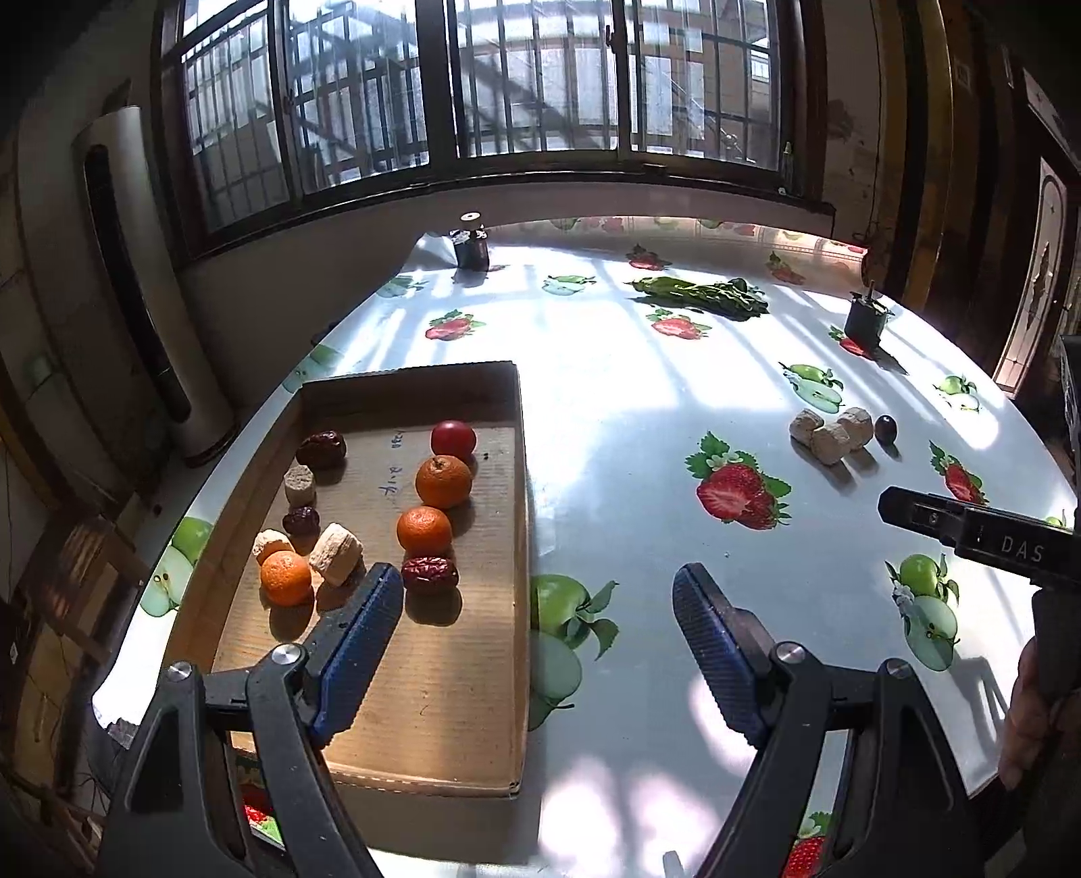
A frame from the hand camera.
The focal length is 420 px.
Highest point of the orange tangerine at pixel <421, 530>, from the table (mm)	31
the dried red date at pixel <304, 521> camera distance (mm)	240
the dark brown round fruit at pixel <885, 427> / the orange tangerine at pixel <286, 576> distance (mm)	472
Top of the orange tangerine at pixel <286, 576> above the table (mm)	31
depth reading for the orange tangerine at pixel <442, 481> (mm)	246
